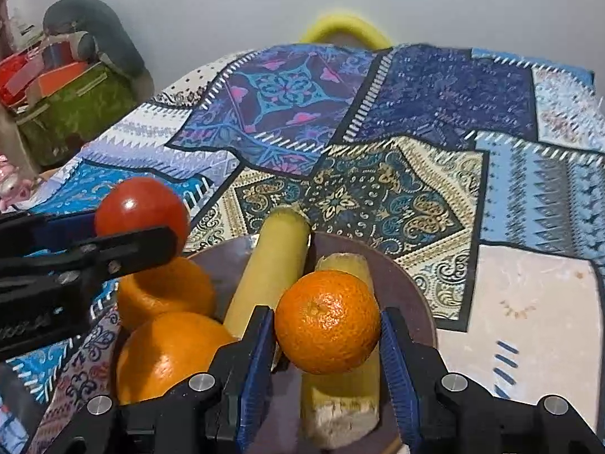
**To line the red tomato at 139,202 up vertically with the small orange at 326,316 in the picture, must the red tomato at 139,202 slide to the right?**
yes

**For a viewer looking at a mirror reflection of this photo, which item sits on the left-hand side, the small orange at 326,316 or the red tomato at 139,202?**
the small orange

